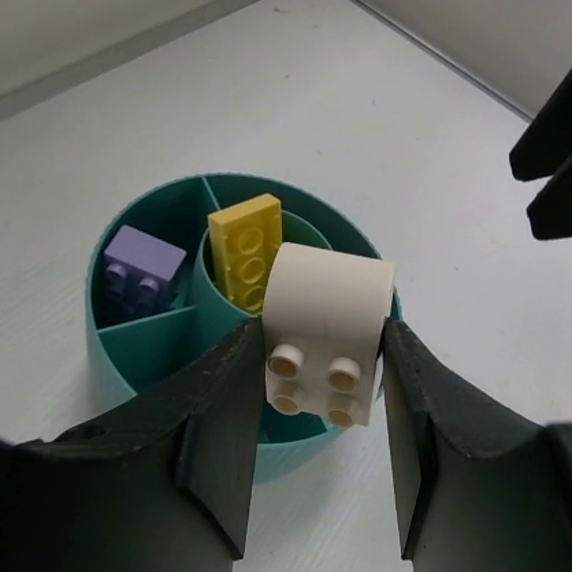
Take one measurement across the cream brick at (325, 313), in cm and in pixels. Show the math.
Actual size ≈ 4.5 cm
Edge pixels: (307, 412), (337, 252)
Size in the image = √((337 − 307)² + (412 − 252)²) = 163 px
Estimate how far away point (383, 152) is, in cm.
50.2
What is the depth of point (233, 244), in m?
0.228
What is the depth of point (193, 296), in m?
0.232
